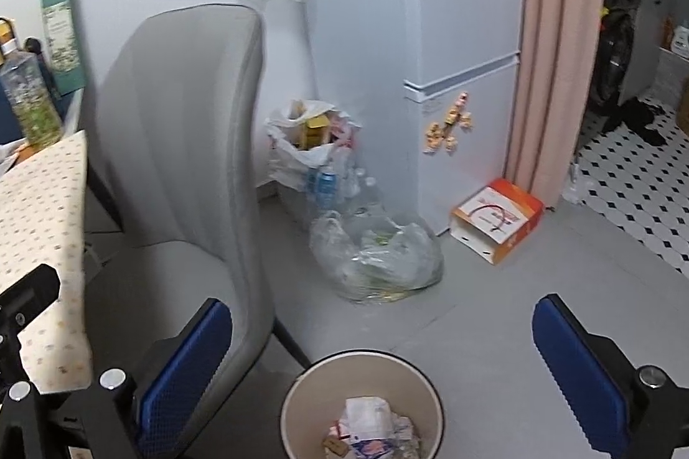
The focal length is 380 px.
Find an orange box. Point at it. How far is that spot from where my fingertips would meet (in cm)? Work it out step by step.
Where the fingertips would meet: at (382, 295), depth: about 12.9 cm
Orange box: at (492, 222), depth: about 121.5 cm
Forward = object depth - fingertip depth = 121.5 - 12.9 = 108.6 cm
Right of the fingertips: about 36.9 cm
Down from the fingertips: about 7.0 cm
Distance = sqrt(forward^2 + right^2 + down^2) = sqrt(108.6^2 + 36.9^2 + 7.0^2) = 114.9 cm
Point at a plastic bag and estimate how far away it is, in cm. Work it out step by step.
Position in the image: (381, 258)
Edges: (313, 254), (442, 262)
Apparent span = sqrt((442 - 313)^2 + (262 - 254)^2) = 129 px
Physical span: about 36.3 cm
Depth = focal length * physical span / apparent span = 380 * 36.3 / 129 = 106.9 cm
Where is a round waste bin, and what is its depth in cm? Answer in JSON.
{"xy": [357, 373], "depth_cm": 60.9}
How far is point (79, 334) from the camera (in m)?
0.284
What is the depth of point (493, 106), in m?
1.145
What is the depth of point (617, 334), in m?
0.945
